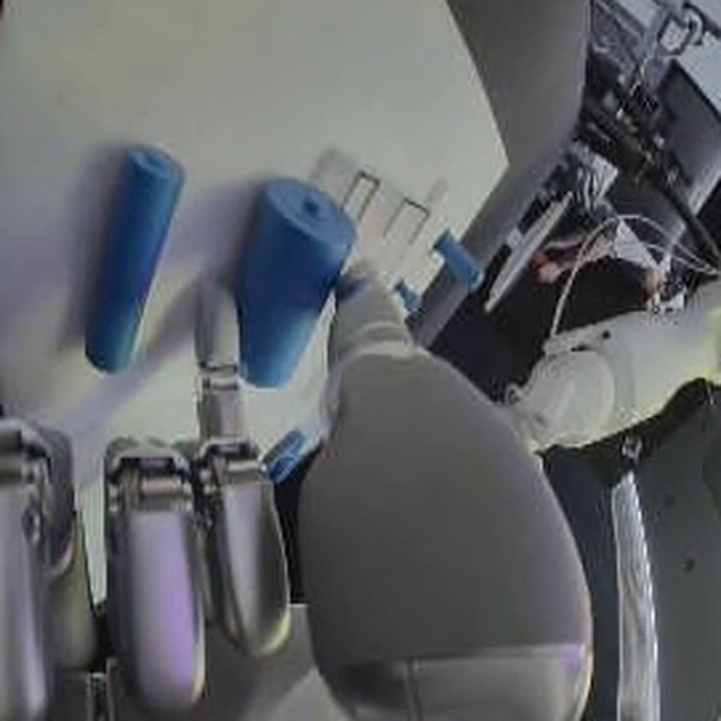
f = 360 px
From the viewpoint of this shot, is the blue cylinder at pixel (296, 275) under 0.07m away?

No

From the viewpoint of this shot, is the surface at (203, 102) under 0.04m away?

No

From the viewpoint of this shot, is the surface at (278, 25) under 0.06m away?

No

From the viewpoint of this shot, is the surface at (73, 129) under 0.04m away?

No

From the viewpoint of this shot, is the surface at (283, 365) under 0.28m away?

Yes

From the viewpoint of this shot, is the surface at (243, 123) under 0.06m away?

No

